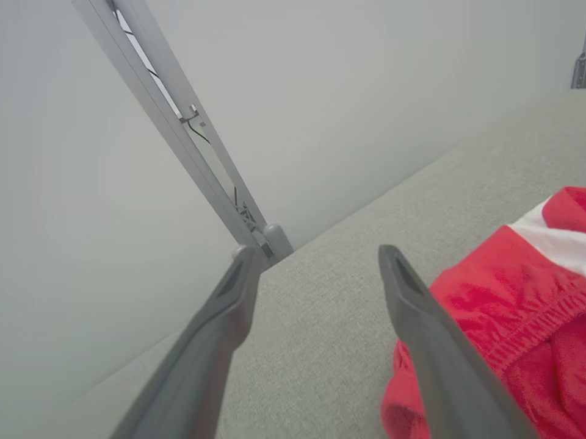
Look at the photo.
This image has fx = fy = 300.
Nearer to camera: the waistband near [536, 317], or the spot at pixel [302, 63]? The waistband near [536, 317], I think.
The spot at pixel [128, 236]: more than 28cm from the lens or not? Yes.
